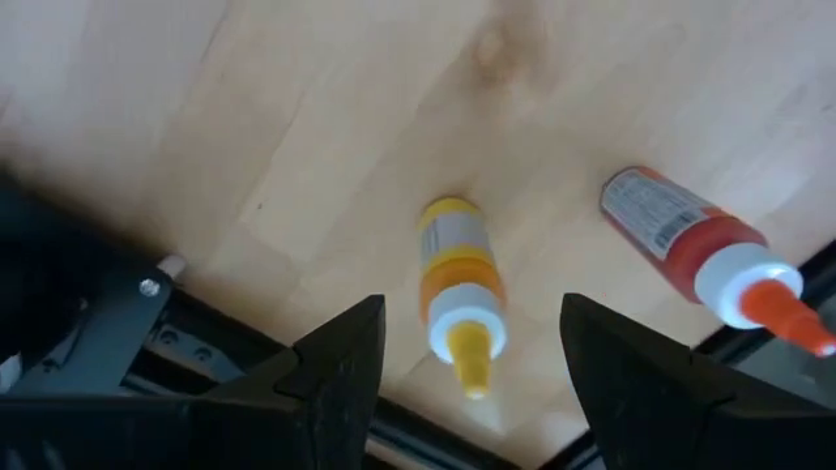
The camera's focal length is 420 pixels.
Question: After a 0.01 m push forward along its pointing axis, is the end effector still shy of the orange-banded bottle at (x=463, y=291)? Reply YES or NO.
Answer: YES

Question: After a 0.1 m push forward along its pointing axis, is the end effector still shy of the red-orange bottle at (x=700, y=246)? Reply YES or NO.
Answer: NO

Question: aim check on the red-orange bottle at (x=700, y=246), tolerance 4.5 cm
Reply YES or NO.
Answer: NO

